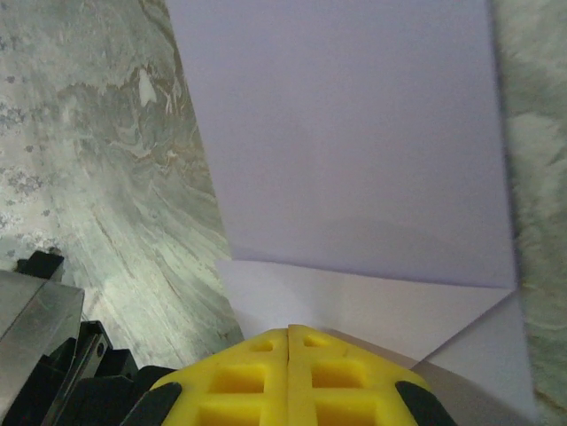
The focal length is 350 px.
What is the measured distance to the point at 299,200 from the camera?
103 mm

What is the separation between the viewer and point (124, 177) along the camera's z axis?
234mm

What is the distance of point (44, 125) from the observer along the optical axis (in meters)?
0.473

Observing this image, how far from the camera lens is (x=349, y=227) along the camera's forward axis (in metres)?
0.090

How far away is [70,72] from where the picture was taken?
28.5cm

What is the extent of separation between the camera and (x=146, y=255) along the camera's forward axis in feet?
0.772

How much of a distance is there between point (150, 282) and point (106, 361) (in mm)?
85

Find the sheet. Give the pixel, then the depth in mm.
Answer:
[355, 132], 81 mm

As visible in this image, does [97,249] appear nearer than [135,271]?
No

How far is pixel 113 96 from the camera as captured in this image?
21.2 centimetres

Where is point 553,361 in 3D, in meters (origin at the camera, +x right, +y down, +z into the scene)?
(0.047, 0.026, 0.060)

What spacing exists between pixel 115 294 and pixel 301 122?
0.334 meters

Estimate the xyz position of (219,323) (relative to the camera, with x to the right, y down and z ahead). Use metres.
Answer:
(-0.032, 0.054, 0.168)

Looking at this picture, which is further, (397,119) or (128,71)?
(128,71)

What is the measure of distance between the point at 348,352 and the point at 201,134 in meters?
0.101

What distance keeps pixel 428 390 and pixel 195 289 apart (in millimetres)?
142

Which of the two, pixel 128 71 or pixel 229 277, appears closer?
pixel 229 277

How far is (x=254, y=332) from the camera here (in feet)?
0.465
